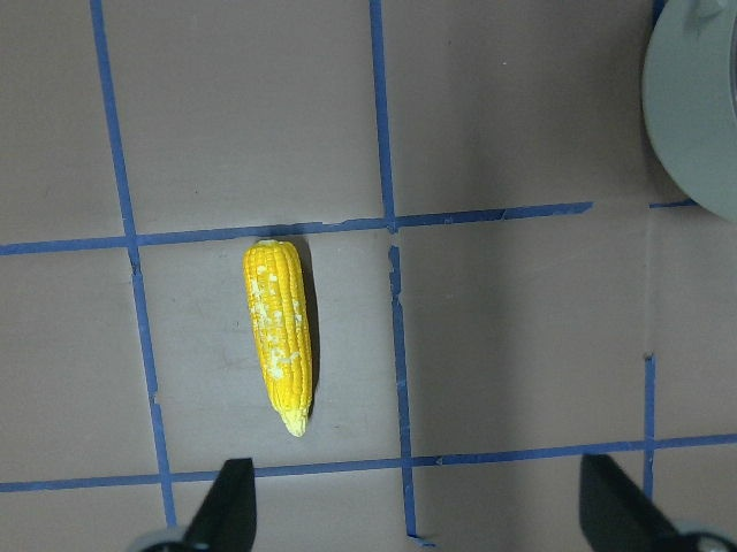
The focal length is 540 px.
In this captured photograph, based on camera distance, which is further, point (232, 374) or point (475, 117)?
point (232, 374)

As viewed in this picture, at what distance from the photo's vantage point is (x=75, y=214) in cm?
47.7

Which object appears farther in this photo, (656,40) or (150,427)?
(150,427)

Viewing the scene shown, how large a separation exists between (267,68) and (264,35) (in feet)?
0.09

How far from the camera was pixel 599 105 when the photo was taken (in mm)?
463

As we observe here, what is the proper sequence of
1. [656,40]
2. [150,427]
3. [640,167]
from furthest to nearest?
[150,427]
[640,167]
[656,40]

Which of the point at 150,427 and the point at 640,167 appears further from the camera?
the point at 150,427

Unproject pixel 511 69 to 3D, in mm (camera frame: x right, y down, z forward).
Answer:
(113, -174, 456)

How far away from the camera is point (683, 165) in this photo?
1.480 ft

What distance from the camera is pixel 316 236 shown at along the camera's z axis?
48.3 cm

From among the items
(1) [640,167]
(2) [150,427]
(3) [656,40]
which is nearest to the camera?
(3) [656,40]

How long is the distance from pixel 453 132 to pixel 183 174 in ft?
0.78

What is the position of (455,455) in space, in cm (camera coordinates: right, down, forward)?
(7.5, 17.7, 52.4)

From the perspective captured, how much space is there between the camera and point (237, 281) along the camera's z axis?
1.608 feet

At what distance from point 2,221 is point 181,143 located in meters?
0.18

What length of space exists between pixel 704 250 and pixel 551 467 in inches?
9.82

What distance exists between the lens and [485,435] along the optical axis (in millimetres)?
519

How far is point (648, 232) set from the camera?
19.09 inches

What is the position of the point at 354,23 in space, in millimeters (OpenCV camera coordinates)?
(-20, -209, 447)

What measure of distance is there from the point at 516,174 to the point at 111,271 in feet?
1.23

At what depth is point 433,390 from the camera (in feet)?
1.68

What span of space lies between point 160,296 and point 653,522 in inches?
18.15

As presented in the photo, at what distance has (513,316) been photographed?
49.8 cm
